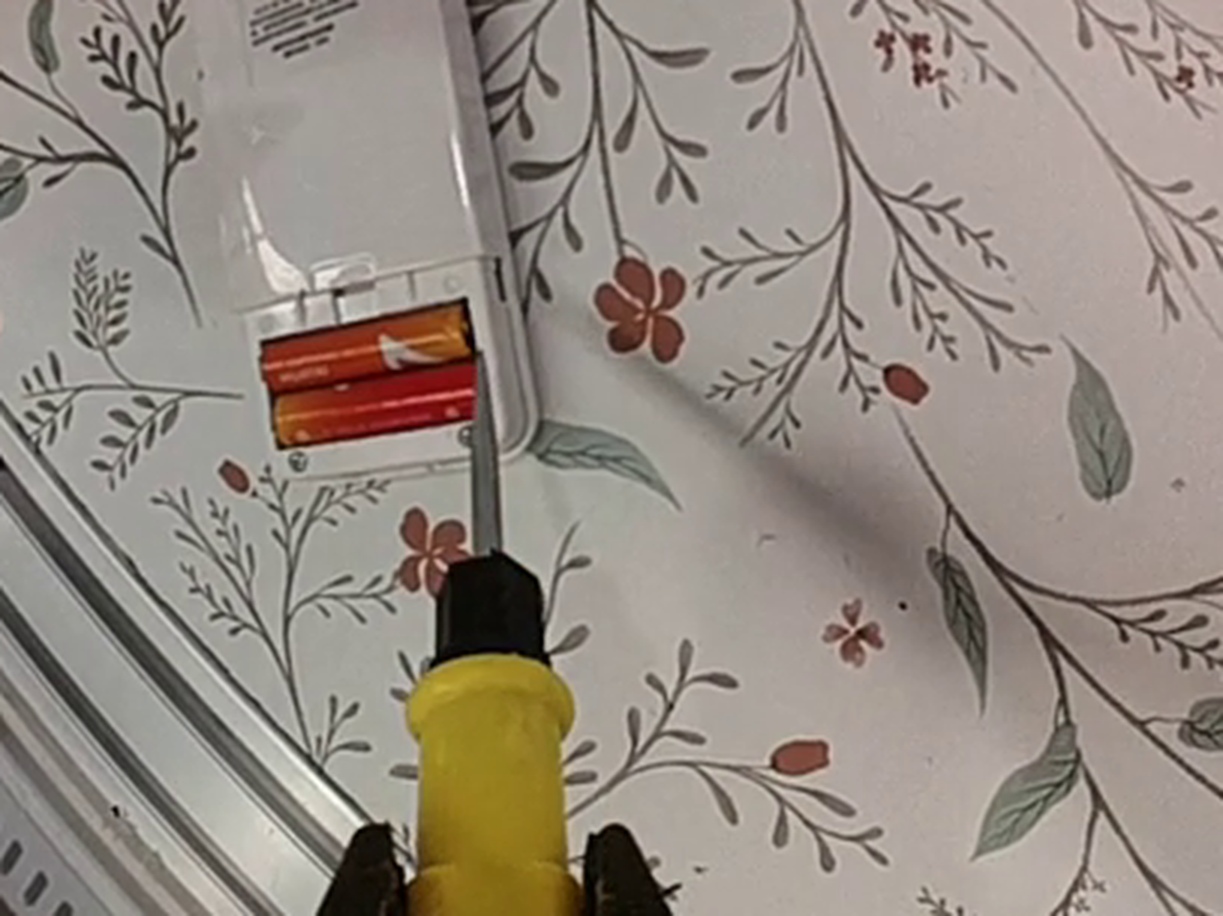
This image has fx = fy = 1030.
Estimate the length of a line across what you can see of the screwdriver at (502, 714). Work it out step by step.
Real size ≈ 1.8 cm
Endpoints: (407, 714), (572, 714)
Size in the image = 572 − 407 = 165 px
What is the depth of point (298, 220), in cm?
18.9
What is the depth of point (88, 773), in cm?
23.6
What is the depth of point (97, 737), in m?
0.23
